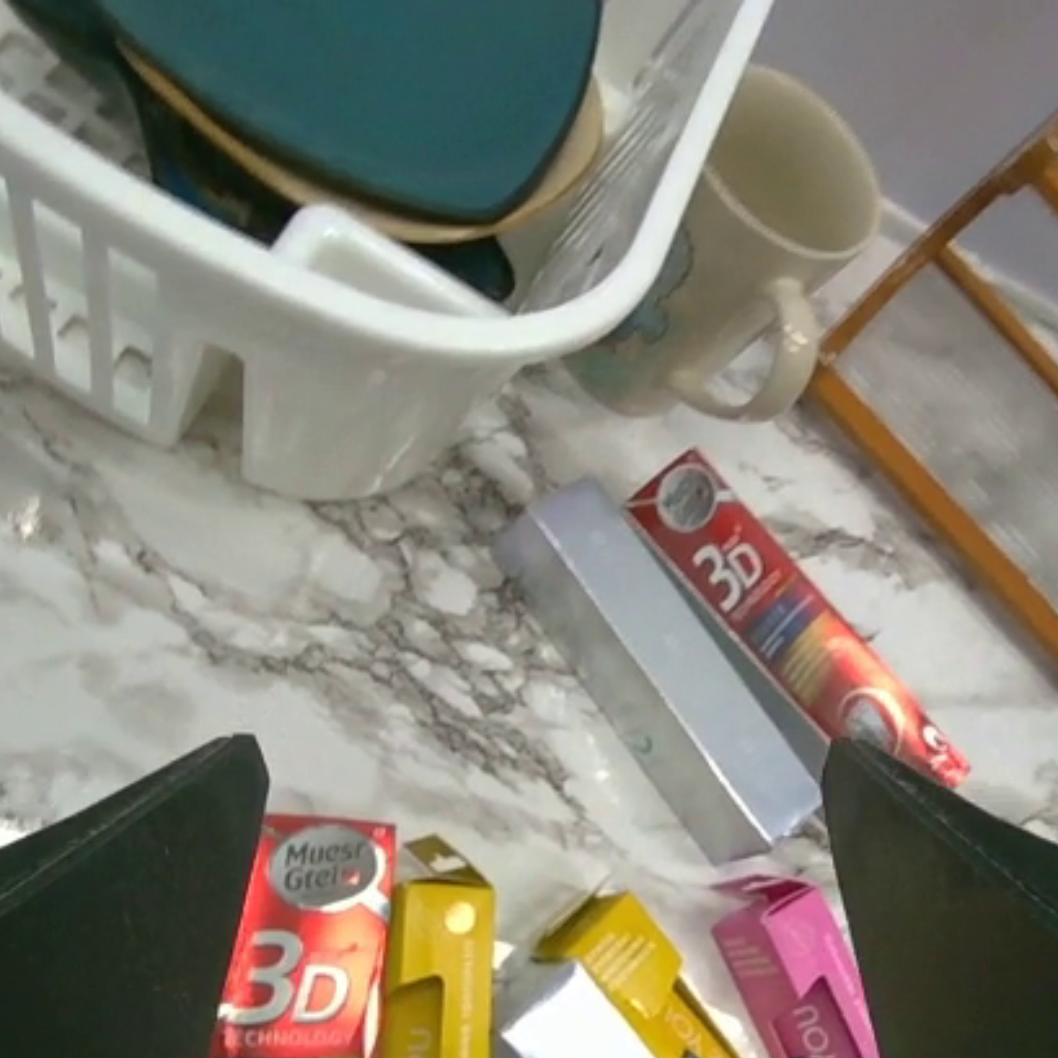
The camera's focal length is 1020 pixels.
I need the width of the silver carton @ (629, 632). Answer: 0.054 m
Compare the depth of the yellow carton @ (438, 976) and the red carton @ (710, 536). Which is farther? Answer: the red carton
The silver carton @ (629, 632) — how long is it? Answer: 0.165 m
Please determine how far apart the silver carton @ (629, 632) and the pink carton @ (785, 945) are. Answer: 0.137 m
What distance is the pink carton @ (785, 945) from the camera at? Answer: 0.396 m
